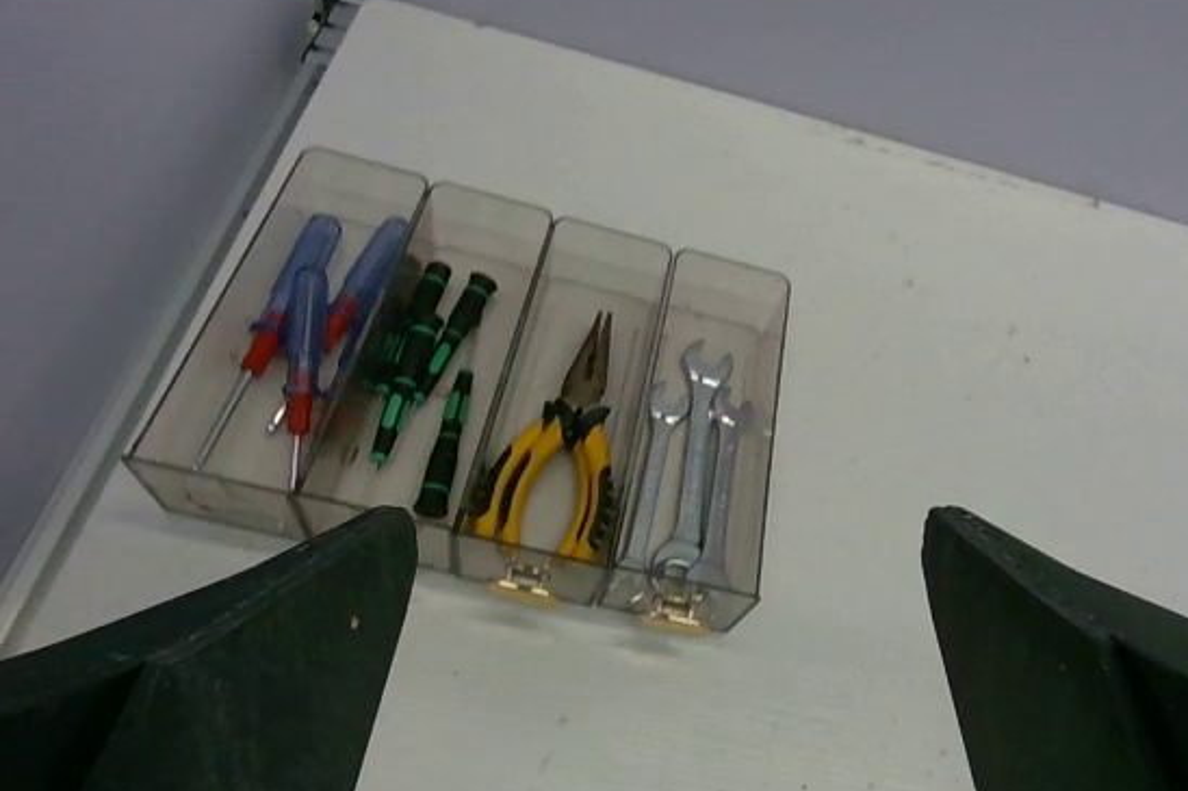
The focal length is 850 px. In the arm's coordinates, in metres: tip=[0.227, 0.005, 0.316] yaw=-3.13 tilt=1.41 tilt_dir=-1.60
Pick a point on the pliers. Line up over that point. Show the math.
Pliers: at (571, 423)
Going straight down, the gripper lands at: (539, 776)
Gap right in the picture ≈ 0.001 m
Gap up in the picture ≈ 0.191 m
Picture right, in the arm's axes = (cos(yaw), sin(yaw)) = (cos(-3.13), sin(-3.13)) = (-1.000, -0.012)
Picture up, in the arm's axes = (-sin(yaw), cos(yaw)) = (0.012, -1.000)
Move = gap right × picture right + gap up × picture up = 0.001 × (-1.000, -0.012) + 0.191 × (0.012, -1.000) = (0.001, -0.191) m
Goal = tip + move = (0.227, 0.005) + (0.001, -0.191) = (0.228, -0.186) m
Distance to move = √(0.001² + (-0.191)²) = 0.191 m
Lined up before moving (within 0.02 m)? 0.191 ≥ 0.02, so no
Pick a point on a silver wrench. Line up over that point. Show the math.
Silver wrench: at (666, 412)
Going straight down, the gripper lands at: (539, 776)
Gap right in the picture ≈ 0.063 m
Gap up in the picture ≈ 0.220 m
Picture right, in the arm's axes = (cos(yaw), sin(yaw)) = (cos(-3.13), sin(-3.13)) = (-1.000, -0.012)
Picture up, in the arm's axes = (-sin(yaw), cos(yaw)) = (0.012, -1.000)
Move = gap right × picture right + gap up × picture up = 0.063 × (-1.000, -0.012) + 0.220 × (0.012, -1.000) = (-0.060, -0.221) m
Goal = tip + move = (0.227, 0.005) + (-0.060, -0.221) = (0.167, -0.216) m
Distance to move = √((-0.060)² + (-0.221)²) = 0.229 m
Lined up before moving (within 0.02 m)? 0.229 ≥ 0.02, so no
